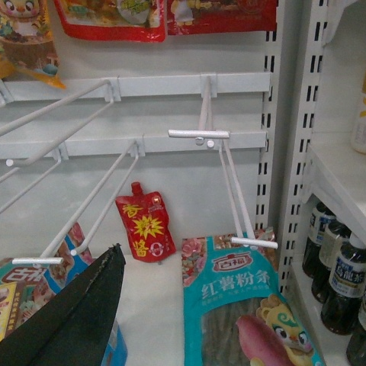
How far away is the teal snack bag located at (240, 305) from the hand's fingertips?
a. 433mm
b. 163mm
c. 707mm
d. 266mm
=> a. 433mm
